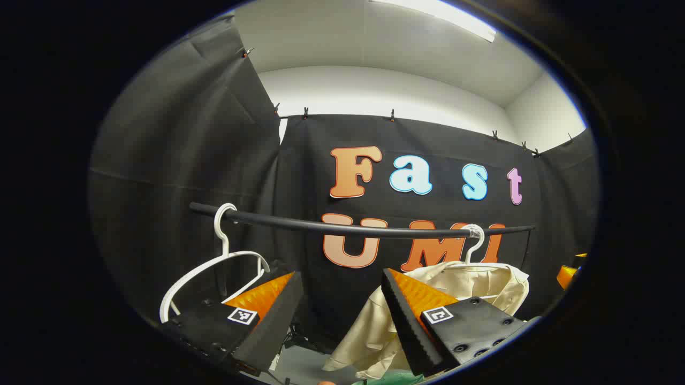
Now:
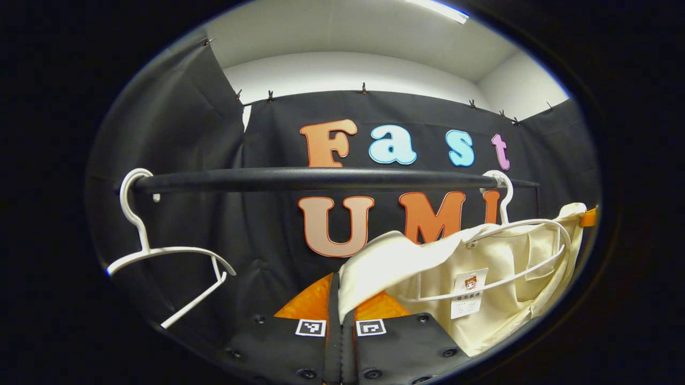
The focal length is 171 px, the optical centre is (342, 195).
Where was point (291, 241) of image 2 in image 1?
[310, 249]
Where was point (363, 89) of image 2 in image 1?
[391, 115]
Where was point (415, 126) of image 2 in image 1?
[435, 159]
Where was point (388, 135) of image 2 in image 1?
[409, 165]
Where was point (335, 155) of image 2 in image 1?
[359, 180]
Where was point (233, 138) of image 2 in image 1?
[270, 150]
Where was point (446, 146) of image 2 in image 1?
[461, 180]
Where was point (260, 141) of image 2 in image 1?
[294, 157]
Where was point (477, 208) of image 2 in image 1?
hidden
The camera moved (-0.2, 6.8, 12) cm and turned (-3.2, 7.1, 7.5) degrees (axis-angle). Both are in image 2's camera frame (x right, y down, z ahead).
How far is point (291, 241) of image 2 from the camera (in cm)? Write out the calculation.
In image 1: (310, 249)
Lens distortion: too large to triangulate
Depth by eye ≈ 83.9 cm
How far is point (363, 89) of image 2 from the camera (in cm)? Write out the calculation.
In image 1: (391, 115)
Lens distortion: too large to triangulate
Depth by eye ≈ 92.8 cm
